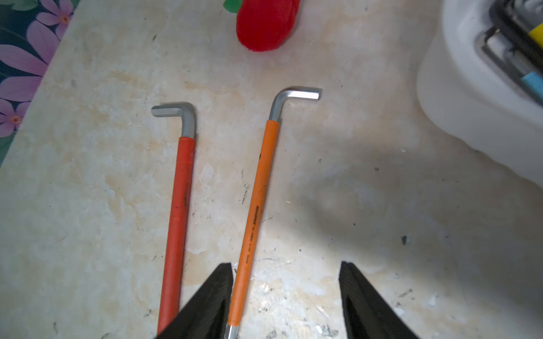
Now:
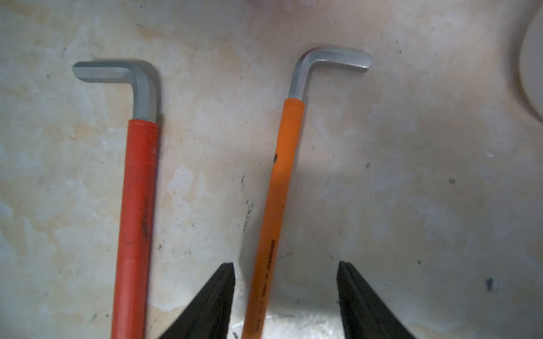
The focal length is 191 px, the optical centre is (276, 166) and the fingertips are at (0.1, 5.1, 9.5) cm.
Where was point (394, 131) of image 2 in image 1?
[337, 137]
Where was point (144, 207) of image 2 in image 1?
[185, 188]
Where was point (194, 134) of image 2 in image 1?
[215, 144]
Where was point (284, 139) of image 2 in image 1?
[265, 145]
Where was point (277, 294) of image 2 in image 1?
[262, 244]
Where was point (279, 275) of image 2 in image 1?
[263, 232]
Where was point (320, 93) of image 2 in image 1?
[290, 116]
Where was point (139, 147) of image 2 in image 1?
[183, 153]
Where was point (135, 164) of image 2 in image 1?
[181, 162]
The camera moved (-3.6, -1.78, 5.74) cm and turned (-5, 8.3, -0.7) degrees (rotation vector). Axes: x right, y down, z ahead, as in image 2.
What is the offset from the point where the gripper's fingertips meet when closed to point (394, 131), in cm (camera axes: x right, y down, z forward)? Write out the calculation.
Match in image 1: (337, 137)
Lens distortion: small
Corrected for the turn = (337, 137) rotated by (5, -8.3, 0.7) degrees = (309, 122)
Shift in x = 309 − 394 = -85 px
Pixels from centre = 309 − 276 = 33 px
Depth = (focal length × move right − pixels from centre × move ahead) / shift = (191 × (-3.6) − 33 × 5.74) / (-85) = (-687.6 − 189.42) / (-85) = -877.02 / (-85) = 10.3 cm
Right of the camera ≈ 6.3 cm
Down from the camera ≈ -1.7 cm
From the fingertips = (right, down, depth) − fingertips = (6.3, -1.7, 10.3) − (0.1, 5.1, 9.5) = (6.2, -6.8, 0.8) cm
If I closed now, would that point be between the fingertips? no
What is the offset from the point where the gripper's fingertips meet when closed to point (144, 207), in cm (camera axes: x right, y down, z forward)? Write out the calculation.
Match in image 1: (185, 188)
Lens distortion: small
Corrected for the turn = (185, 188) rotated by (5, -8.3, 0.7) degrees = (149, 171)
Shift in y = 171 − 207 = -36 px
Pixels from centre = 171 − 166 = 5 px
Depth = (focal length × move down − pixels from centre × move ahead) / shift = (191 × (-1.78) − 5 × 5.74) / (-36) = (-339.98 − 28.7) / (-36) = -368.68 / (-36) = 10.2 cm
Right of the camera = (x − centre x) × depth / focal length = (144 − 276) × 10.2 / 191 = -7.0 cm
Down from the camera = (y − centre y) × depth / focal length = (207 − 166) × 10.2 / 191 = 2.2 cm
From the fingertips = (right, down, depth) − fingertips = (-7.0, 2.2, 10.2) − (0.1, 5.1, 9.5) = (-7.1, -2.9, 0.7) cm
If I closed now, would that point be between the fingertips? no
